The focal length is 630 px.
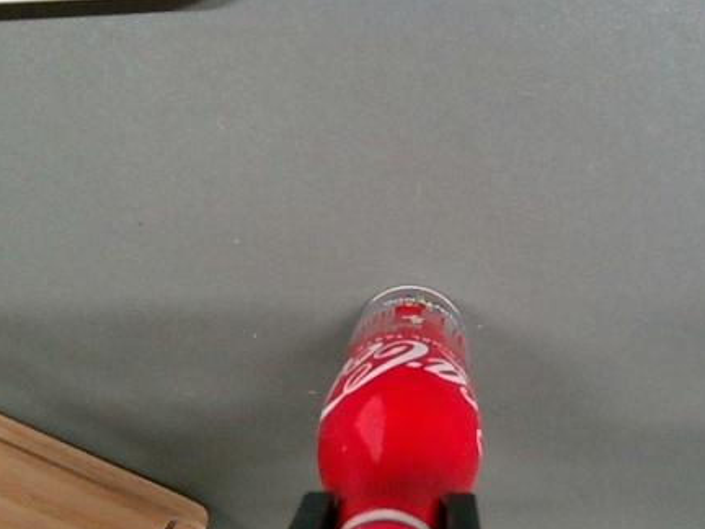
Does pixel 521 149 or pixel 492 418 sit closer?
pixel 521 149

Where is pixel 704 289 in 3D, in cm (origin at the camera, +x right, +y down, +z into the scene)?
(16.6, 1.1, 28.0)

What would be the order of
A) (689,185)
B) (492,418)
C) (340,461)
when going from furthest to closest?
(492,418) → (689,185) → (340,461)

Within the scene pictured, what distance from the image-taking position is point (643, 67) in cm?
26.5

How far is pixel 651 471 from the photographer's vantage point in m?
0.300

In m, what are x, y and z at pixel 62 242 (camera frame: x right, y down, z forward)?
(-0.133, -0.009, 0.307)

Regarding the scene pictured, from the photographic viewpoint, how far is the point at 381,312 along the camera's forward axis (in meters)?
0.258

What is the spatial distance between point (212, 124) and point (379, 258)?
94 mm

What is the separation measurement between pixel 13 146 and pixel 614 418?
1.011ft

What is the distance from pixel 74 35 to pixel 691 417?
33.4 centimetres

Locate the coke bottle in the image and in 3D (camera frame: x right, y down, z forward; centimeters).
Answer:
[395,412], at (1.2, 3.9, 16.5)

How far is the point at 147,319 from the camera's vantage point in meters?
0.311

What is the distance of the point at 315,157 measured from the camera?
28.8cm

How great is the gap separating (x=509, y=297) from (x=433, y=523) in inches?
6.74

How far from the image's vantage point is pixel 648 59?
0.868ft

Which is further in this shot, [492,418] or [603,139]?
[492,418]

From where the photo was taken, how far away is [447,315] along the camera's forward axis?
0.877 feet

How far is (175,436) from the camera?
32.1 centimetres
